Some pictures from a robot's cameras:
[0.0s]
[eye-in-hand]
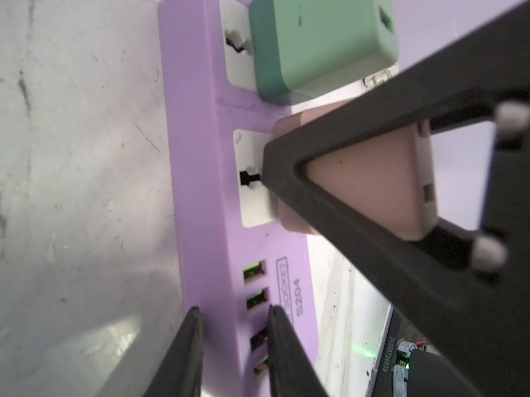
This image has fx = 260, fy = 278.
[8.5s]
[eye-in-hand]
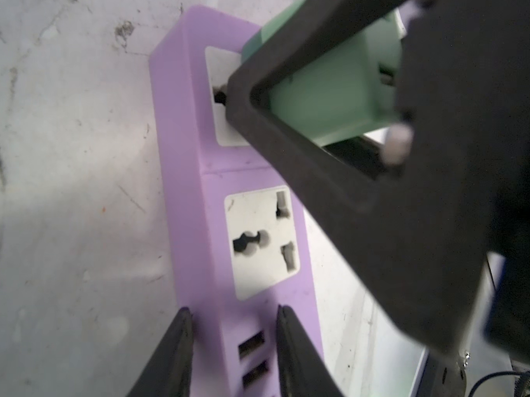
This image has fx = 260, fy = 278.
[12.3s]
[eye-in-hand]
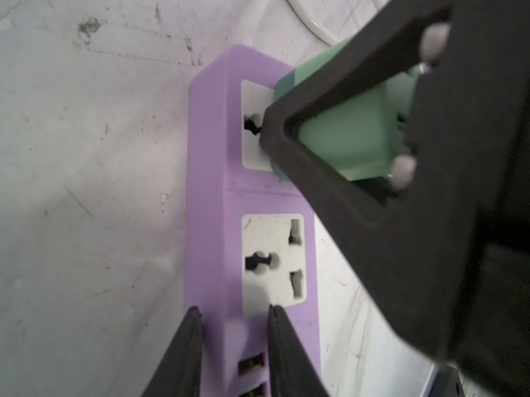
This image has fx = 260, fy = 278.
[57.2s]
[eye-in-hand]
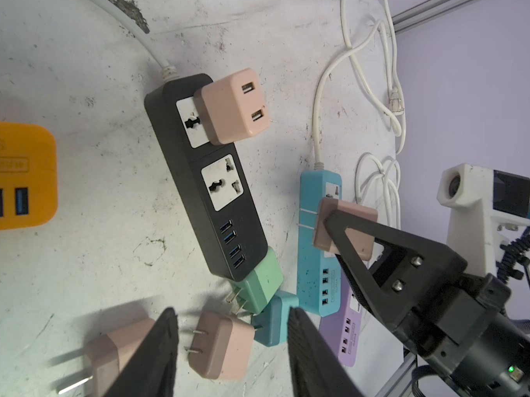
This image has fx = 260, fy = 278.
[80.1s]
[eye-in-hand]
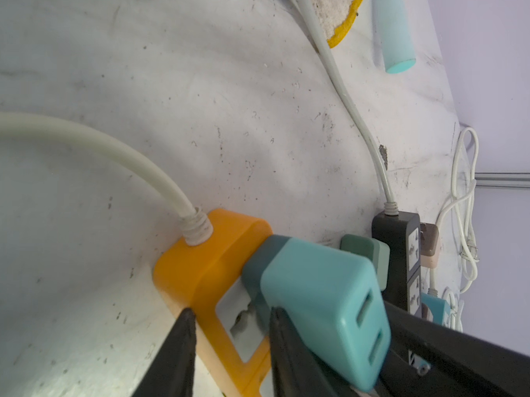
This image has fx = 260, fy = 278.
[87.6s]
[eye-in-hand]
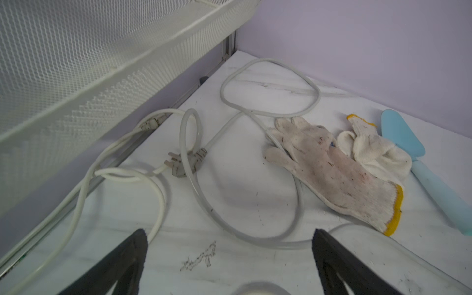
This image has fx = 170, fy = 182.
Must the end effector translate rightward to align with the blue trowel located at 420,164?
Yes.
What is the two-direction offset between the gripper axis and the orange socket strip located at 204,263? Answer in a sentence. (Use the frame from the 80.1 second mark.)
Shift it 1.2 centimetres left and 1.2 centimetres up.
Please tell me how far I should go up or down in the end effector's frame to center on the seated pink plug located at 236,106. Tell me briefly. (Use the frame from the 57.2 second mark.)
A correction of 4.8 centimetres up.
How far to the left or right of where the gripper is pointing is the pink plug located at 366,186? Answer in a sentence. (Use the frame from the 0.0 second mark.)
It comes to 3.8 centimetres right.
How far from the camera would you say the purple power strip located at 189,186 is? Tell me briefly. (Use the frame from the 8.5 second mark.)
Somewhere near 9.3 centimetres.
